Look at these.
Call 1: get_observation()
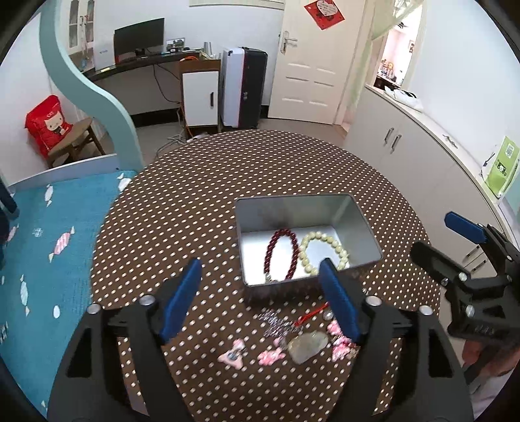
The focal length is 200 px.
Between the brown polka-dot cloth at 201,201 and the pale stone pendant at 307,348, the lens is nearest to the pale stone pendant.
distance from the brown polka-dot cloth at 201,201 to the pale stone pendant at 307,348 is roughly 9.3 inches
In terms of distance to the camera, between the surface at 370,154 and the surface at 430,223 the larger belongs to the surface at 370,154.
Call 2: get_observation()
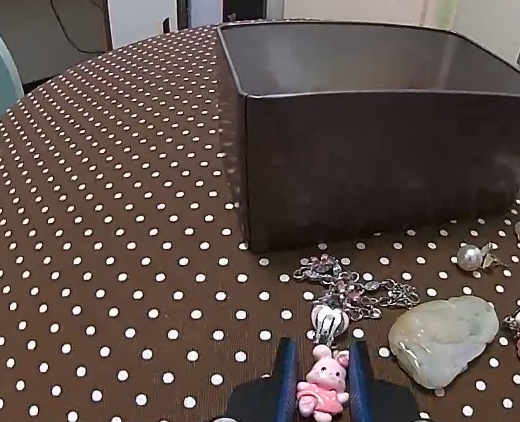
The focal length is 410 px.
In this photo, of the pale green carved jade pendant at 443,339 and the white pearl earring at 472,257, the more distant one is the white pearl earring.
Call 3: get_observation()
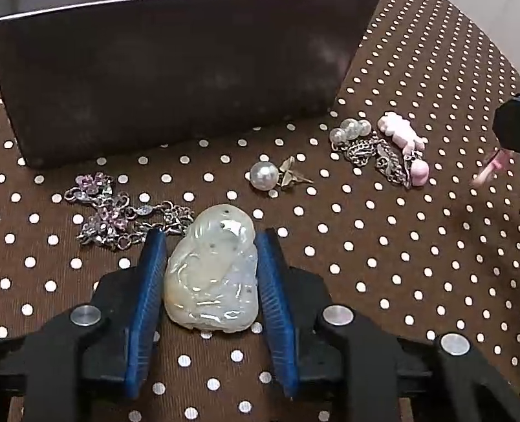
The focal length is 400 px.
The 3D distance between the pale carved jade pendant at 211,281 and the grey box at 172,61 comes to 2.8 inches.
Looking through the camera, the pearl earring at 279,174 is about 6.0 inches away.
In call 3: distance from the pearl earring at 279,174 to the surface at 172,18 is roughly 2.8 inches
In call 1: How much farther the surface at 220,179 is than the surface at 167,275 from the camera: 4.5 inches.
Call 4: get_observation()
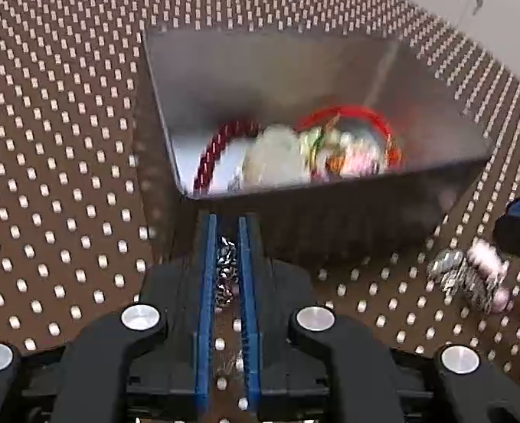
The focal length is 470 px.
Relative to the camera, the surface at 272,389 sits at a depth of 2.9 inches.
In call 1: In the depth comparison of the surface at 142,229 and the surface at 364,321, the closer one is the surface at 364,321.
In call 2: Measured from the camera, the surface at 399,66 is 8.6 inches away.
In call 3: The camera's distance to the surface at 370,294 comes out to 5.6 inches.
